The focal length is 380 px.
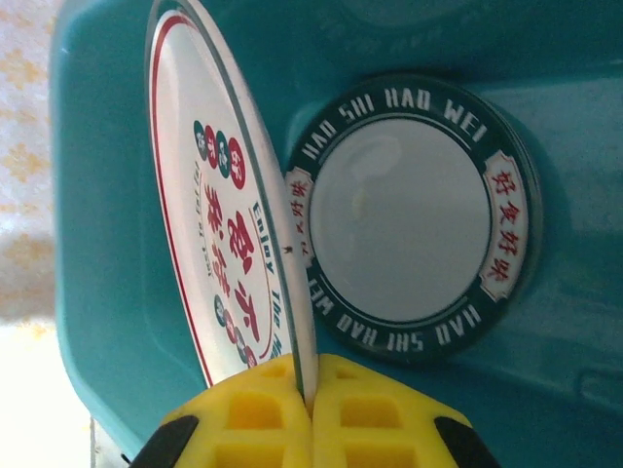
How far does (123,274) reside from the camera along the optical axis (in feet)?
0.836

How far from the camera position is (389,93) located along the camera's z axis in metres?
0.236

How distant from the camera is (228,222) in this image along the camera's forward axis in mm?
145

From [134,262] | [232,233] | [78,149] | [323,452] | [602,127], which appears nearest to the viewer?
[323,452]

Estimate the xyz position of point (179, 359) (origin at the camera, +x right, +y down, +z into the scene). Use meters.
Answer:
(-0.089, 0.084, 0.248)

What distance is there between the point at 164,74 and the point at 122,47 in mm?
87

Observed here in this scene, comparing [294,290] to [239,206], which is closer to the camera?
[294,290]

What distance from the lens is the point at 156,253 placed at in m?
0.273

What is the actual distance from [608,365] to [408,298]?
111mm

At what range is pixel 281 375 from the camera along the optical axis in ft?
0.259

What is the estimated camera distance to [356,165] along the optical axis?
271mm

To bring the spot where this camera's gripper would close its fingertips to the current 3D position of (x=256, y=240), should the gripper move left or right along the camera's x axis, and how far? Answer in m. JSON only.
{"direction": "left", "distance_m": 0.019}

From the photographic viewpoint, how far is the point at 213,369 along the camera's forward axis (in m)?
0.200

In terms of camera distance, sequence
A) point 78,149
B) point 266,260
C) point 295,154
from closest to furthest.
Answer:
point 266,260 < point 78,149 < point 295,154

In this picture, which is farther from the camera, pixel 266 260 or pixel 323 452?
pixel 266 260

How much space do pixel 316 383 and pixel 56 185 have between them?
225mm

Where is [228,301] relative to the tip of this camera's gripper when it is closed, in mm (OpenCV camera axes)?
(-39, -4, 77)

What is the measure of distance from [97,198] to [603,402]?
31.8cm

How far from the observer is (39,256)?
63.3 centimetres

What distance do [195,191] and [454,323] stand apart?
15.9cm

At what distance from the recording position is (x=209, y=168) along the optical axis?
0.486 feet

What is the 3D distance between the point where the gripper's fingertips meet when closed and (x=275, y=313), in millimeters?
32

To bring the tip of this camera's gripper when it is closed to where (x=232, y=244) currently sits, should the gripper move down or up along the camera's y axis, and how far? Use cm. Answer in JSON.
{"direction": "up", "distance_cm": 3.0}

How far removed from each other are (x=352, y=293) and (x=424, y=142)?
0.373 feet

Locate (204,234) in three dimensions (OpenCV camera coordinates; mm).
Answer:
(-52, 2, 179)

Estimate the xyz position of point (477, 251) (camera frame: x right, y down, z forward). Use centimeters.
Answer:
(9.4, 1.2, 22.1)

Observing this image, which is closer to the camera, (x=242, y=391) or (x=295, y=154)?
(x=242, y=391)
